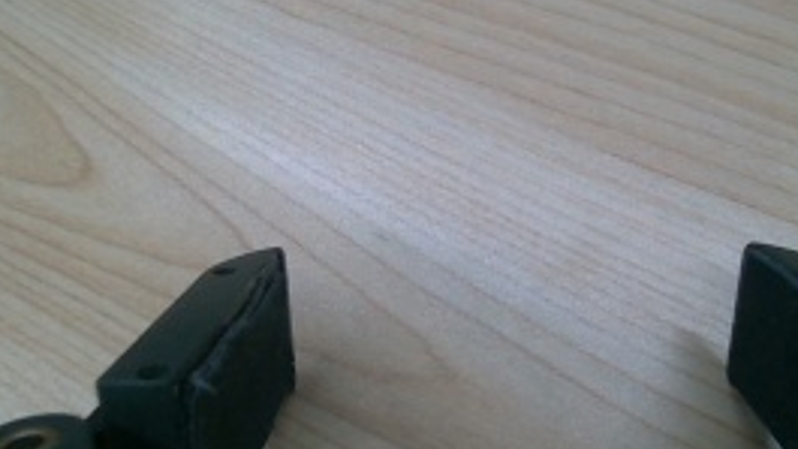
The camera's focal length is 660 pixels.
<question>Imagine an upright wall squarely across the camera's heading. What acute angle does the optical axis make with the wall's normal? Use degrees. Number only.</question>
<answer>59</answer>
